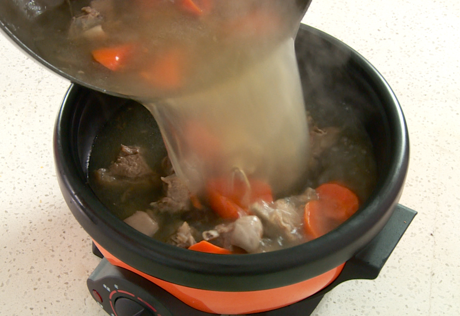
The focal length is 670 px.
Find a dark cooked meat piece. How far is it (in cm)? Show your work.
Location: (129, 174)
Edge pixels: (94, 171), (159, 177)
Size in the image = √((159 - 94)² + (177 - 171)²) = 65 px
Real size ≈ 5.5 cm
Depth = focal length · real size / size in the image = 670 · 5.5 / 65 = 56.7 cm
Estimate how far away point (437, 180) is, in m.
0.635
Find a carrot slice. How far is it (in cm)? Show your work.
Location: (240, 192)
Edge pixels: (207, 189), (271, 194)
Size in the image = √((271 - 207)² + (194 - 189)²) = 64 px
Real size ≈ 5.3 cm
Depth = focal length · real size / size in the image = 670 · 5.3 / 64 = 55.5 cm
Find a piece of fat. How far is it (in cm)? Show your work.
Location: (142, 223)
Edge pixels: (129, 216), (157, 230)
Size in the image = √((157 - 129)² + (230 - 216)²) = 31 px
Real size ≈ 2.4 cm
Depth = focal length · real size / size in the image = 670 · 2.4 / 31 = 51.9 cm
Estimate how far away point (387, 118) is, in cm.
51.3
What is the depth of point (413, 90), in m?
0.717
